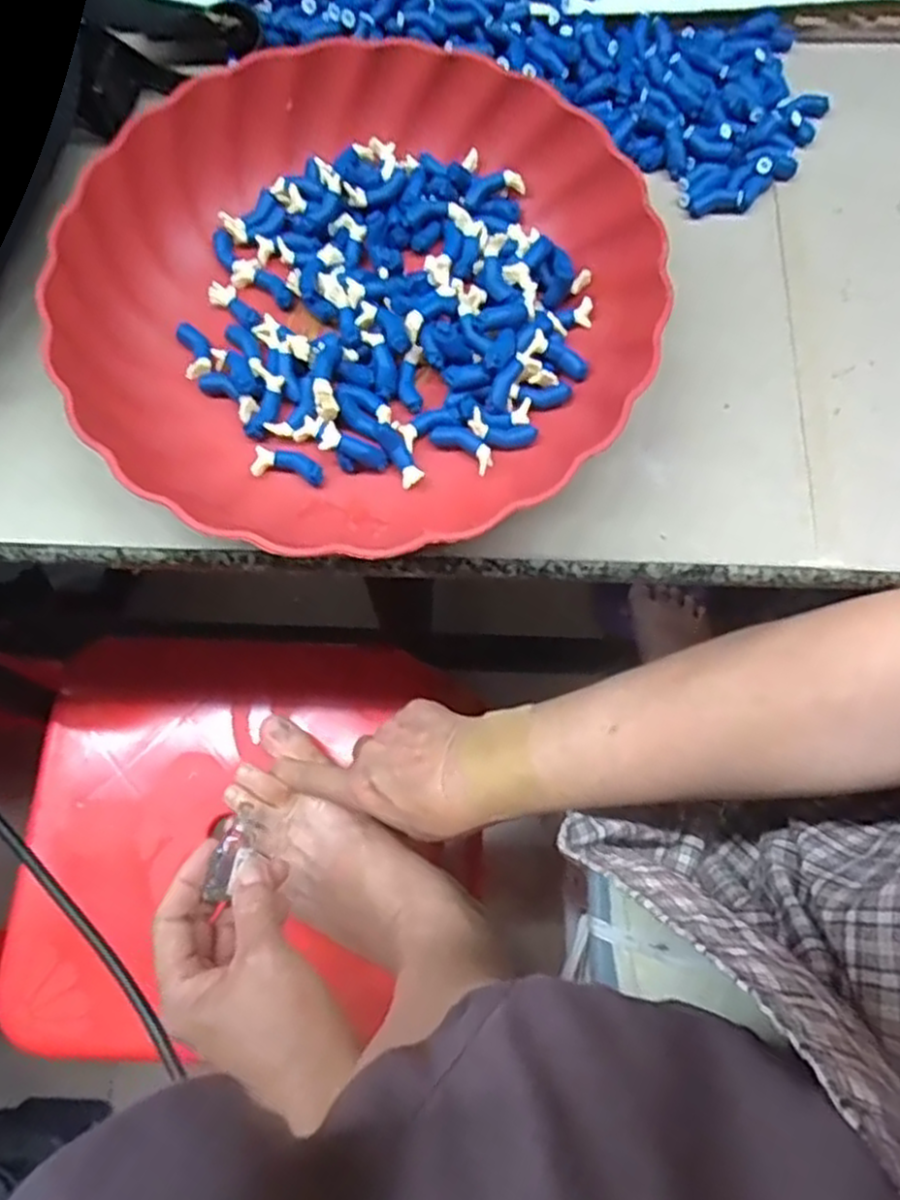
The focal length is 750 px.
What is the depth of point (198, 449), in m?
0.296
